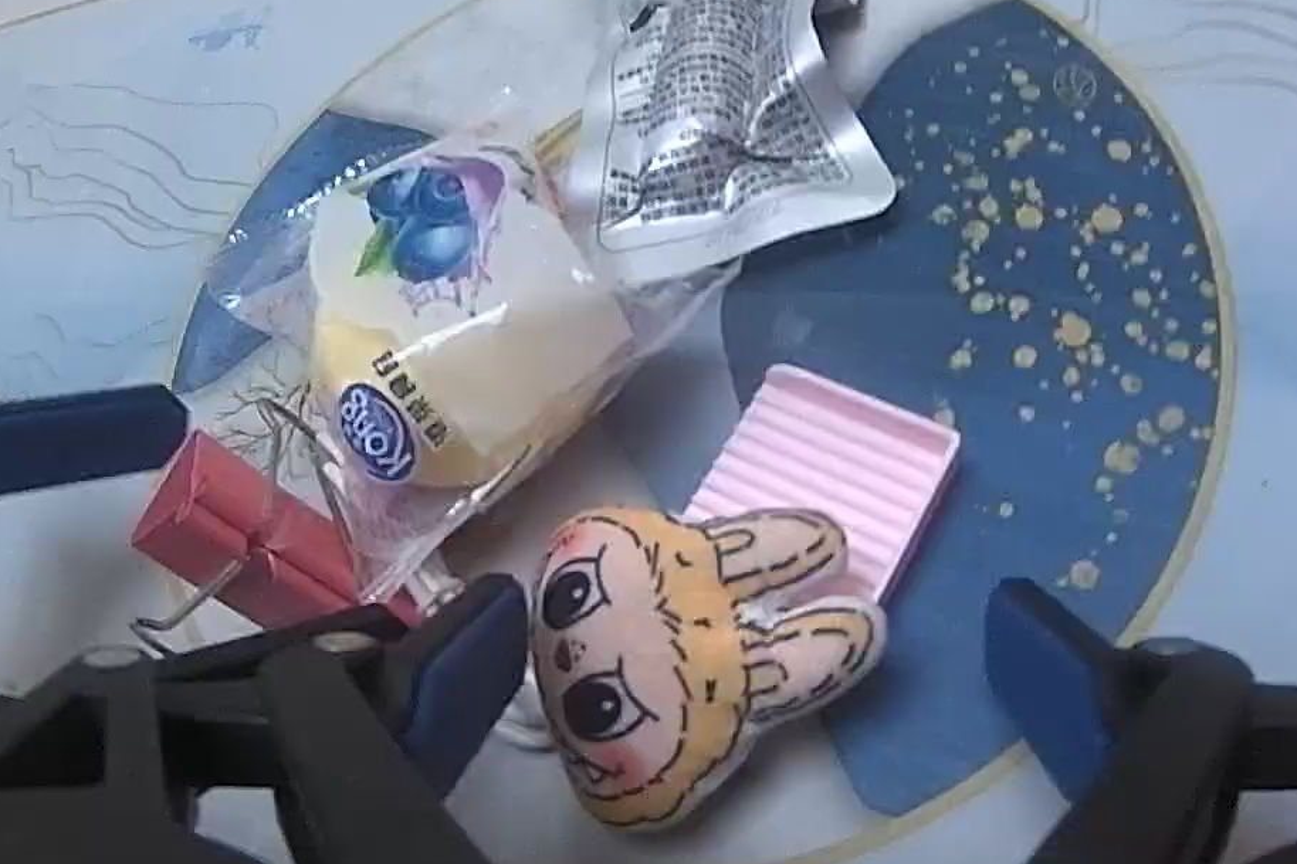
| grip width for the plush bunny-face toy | 5.2 centimetres |
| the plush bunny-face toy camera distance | 15.2 centimetres |
